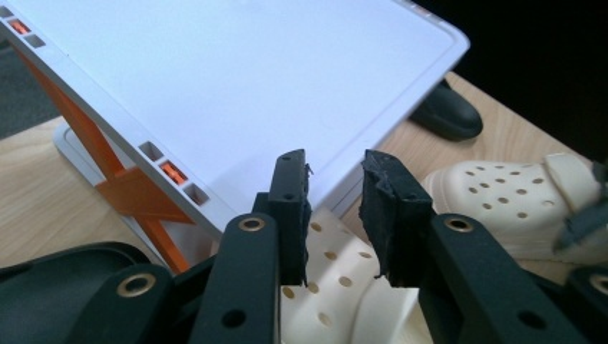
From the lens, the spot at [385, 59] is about 8.0 inches away.
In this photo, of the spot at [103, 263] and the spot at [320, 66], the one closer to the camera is the spot at [320, 66].
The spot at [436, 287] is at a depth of 3.0 inches.
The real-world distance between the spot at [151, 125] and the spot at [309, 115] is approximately 2.9 inches.
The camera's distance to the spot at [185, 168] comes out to 4.8 inches.
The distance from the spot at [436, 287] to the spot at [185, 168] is 3.8 inches.
